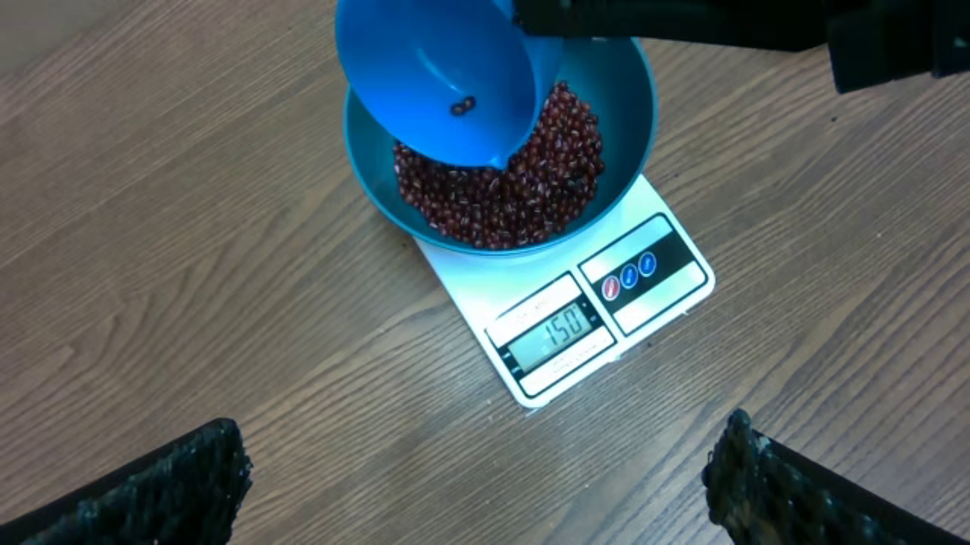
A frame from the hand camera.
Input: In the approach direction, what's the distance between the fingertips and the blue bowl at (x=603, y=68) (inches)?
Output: 9.9 inches
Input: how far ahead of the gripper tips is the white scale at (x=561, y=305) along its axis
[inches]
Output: 8.1 inches
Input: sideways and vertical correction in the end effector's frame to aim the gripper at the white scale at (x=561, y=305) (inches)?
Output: 1.9 inches right, then 3.4 inches down
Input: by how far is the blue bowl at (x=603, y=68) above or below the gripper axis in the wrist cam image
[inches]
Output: 2.1 inches up
